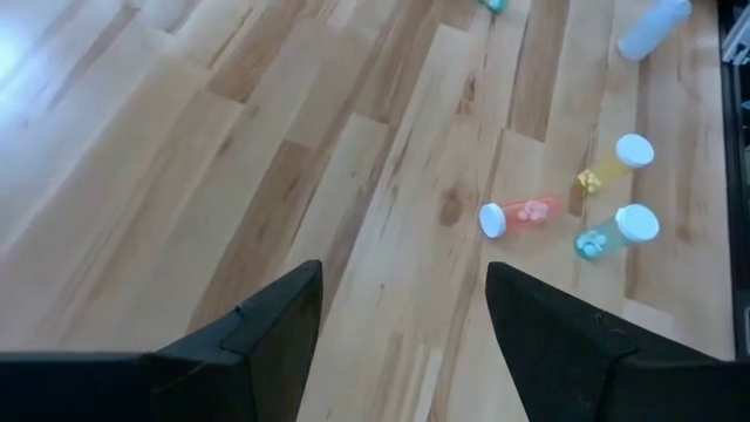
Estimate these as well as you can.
Looking through the wrist camera, do I go up or down to face the white-capped bottle at <647, 27> head-on? Answer in a sentence.
=> The answer is up.
how far to the pink bottle at <519, 215> from the fingertips
I need it in millimetres. Answer in a sentence.
=> That's about 241 millimeters.
Operator check: the white-capped bottle at <647, 27> left or right of TCP? Tell me briefly.
=> Right!
How far ahead of the fingertips is the white-capped bottle at <647, 27>, measured along the gripper's pointing direction in millimetres? Answer in a sentence.
=> That'd be 328 millimeters.
